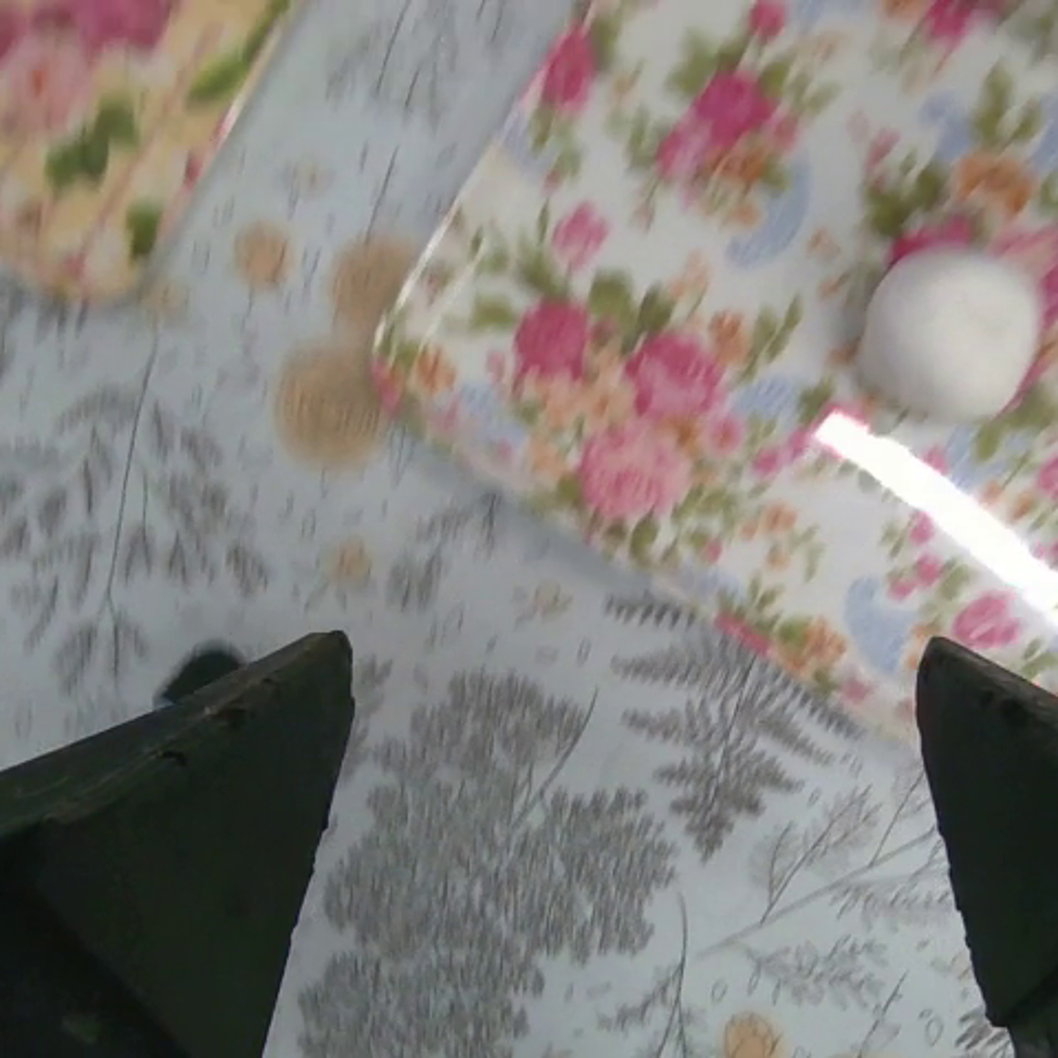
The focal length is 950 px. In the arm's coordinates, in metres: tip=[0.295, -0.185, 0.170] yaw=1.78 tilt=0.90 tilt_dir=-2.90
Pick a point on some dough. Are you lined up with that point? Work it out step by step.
Dough: pixel (955, 307)
Going straight down, the gripper lands at: (652, 610)
Gap right in the picture ~ 0.085 m
Gap up in the picture ~ 0.085 m
Picture right, in the arm's axes = (cos(yaw), sin(yaw)) = (cos(1.78), sin(1.78)) = (-0.208, 0.978)
Picture up, in the arm's axes = (-sin(yaw), cos(yaw)) = (-0.978, -0.208)
Move = gap right * picture right + gap up * picture up = 0.085 * (-0.208, 0.978) + 0.085 * (-0.978, -0.208) = (-0.101, 0.065) m
Target = tip + move = (0.295, -0.185) + (-0.101, 0.065) = (0.194, -0.120) m
Distance to move = sqrt((-0.101)**2 + 0.065**2) = 0.120 m
Lined up (within 0.02 m)? 0.120 >= 0.02, so no
